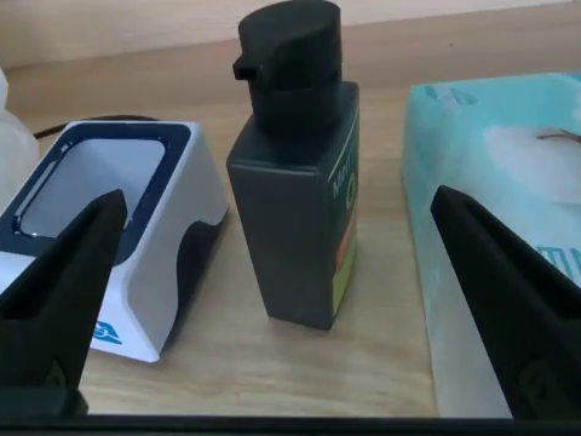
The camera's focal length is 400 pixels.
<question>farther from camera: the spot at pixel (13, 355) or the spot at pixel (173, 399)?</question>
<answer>spot at pixel (173, 399)</answer>
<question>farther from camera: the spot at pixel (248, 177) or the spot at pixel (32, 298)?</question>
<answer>spot at pixel (248, 177)</answer>
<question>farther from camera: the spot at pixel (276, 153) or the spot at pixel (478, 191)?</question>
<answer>spot at pixel (478, 191)</answer>
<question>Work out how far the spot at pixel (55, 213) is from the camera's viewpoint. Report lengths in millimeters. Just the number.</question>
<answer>179</answer>
